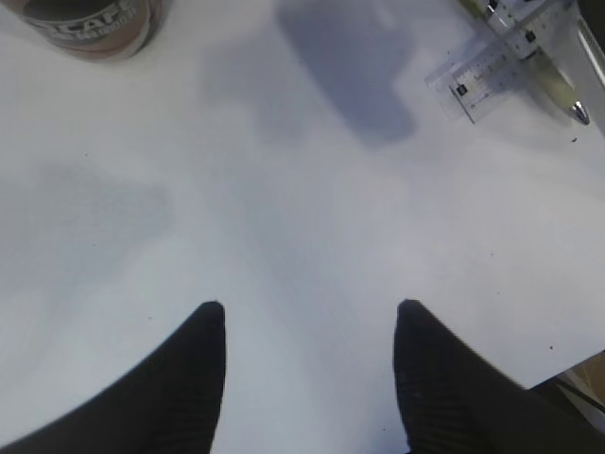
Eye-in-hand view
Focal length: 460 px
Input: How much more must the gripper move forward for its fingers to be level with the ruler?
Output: approx. 176 mm
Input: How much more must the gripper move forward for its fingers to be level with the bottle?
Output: approx. 96 mm
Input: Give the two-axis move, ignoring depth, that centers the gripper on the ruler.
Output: right: 100 mm / up: 51 mm
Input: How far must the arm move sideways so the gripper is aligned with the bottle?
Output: left: 86 mm
